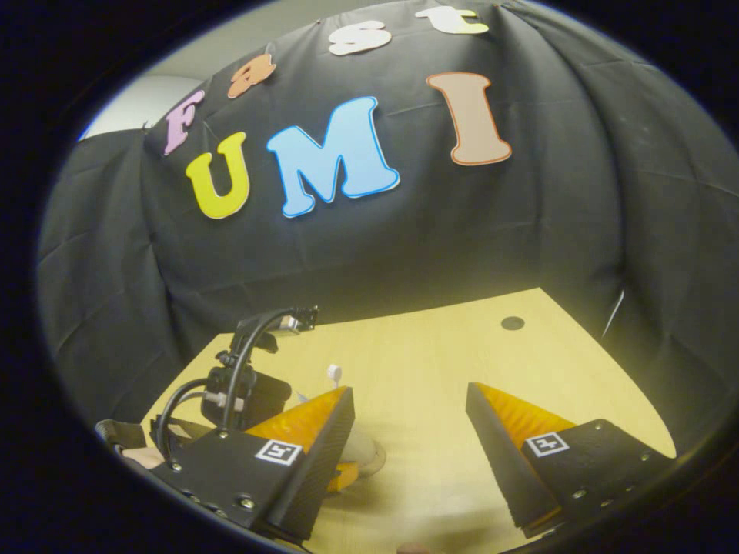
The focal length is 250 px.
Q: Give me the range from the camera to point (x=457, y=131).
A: 455 millimeters.
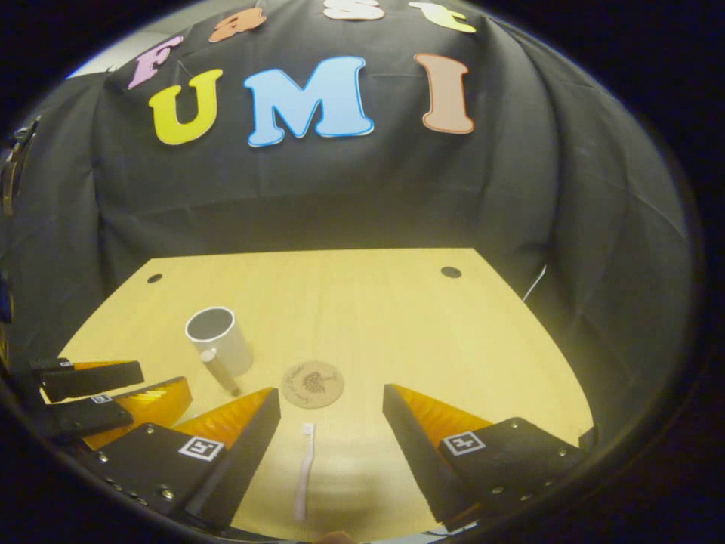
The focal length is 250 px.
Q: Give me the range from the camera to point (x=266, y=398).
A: 119 millimeters.
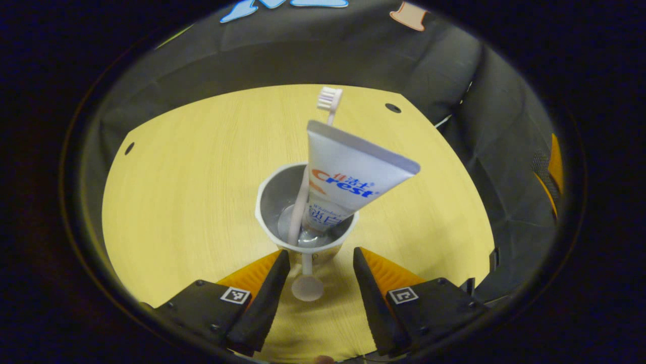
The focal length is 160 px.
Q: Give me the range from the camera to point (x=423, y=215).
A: 257 millimeters.
